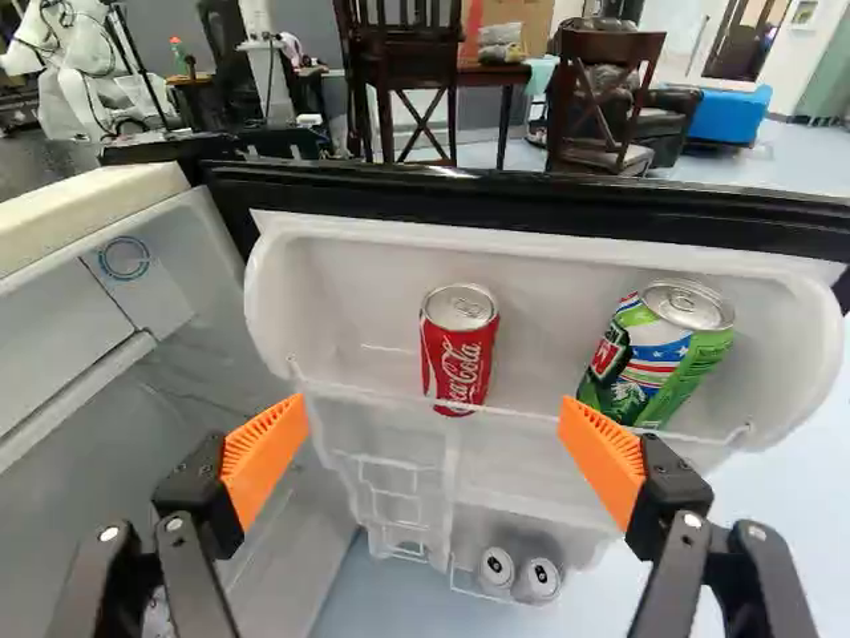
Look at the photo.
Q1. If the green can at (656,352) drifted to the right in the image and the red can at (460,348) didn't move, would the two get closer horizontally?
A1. No

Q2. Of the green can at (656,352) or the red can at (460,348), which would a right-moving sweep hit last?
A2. The green can

